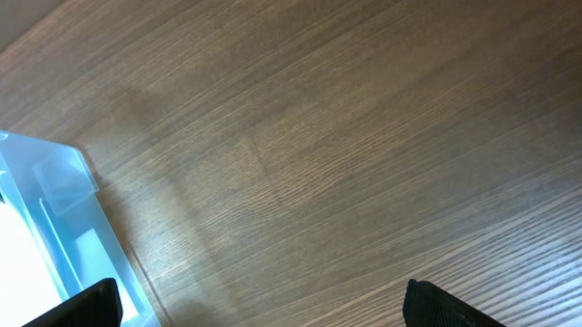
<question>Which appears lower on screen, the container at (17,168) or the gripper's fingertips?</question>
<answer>the gripper's fingertips</answer>
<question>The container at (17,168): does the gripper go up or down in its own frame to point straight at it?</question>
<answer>down</answer>
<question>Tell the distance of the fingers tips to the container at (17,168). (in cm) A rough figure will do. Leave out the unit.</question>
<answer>33</answer>
